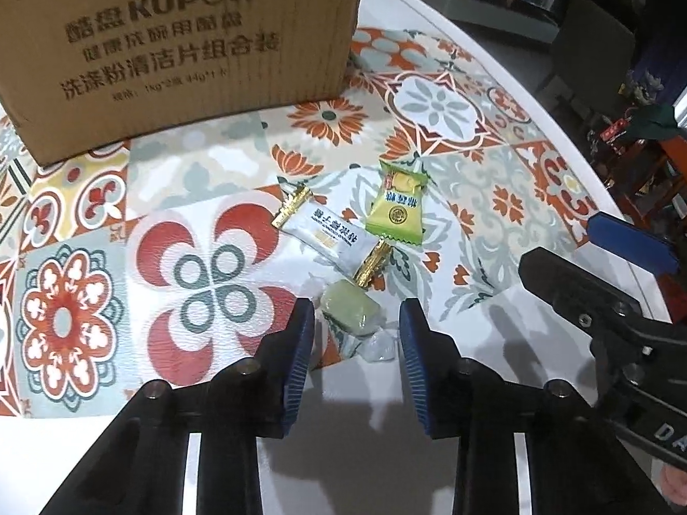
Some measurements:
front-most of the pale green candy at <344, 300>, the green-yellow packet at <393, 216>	the pale green candy
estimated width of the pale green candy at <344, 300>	2cm
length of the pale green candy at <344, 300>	3cm
